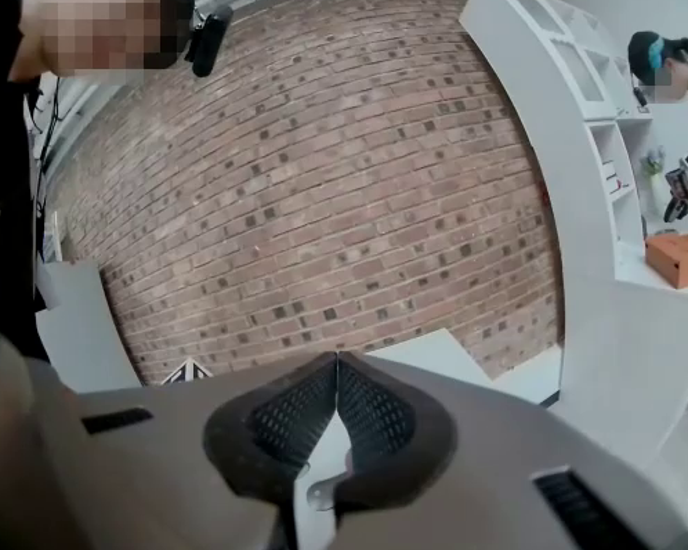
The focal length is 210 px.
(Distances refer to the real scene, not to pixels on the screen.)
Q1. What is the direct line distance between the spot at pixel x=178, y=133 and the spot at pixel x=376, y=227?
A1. 95.8 centimeters

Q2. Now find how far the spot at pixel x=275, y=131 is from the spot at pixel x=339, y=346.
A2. 83.0 centimeters

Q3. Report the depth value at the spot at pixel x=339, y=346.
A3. 77.0 centimeters

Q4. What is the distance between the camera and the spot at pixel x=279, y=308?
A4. 75.8 centimeters

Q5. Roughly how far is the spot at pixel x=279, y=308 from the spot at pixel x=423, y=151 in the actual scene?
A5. 77.0 centimeters

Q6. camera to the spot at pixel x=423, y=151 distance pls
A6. 62.8 centimeters

